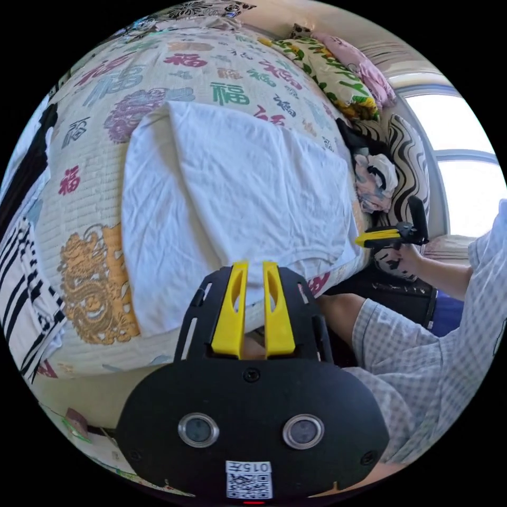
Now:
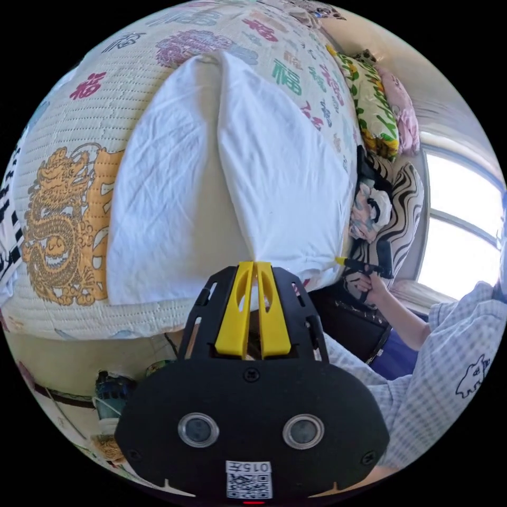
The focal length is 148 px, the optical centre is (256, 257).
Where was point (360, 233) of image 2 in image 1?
[373, 205]
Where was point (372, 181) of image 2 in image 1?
[366, 149]
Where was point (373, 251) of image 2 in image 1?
[393, 218]
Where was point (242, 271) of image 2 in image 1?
moved
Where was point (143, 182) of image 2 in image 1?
[142, 240]
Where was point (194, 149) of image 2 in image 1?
[170, 200]
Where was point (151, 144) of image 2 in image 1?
[138, 211]
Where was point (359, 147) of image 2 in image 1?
[338, 120]
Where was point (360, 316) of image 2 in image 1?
[402, 292]
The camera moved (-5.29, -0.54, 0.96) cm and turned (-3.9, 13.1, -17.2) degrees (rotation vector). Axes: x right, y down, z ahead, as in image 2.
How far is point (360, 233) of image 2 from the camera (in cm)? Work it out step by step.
In image 1: (373, 205)
Lens distortion: too large to triangulate
Estimated depth ≈ 59.4 cm
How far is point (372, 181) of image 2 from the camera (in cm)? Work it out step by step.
In image 1: (366, 149)
Lens distortion: too large to triangulate
Estimated depth ≈ 56.6 cm
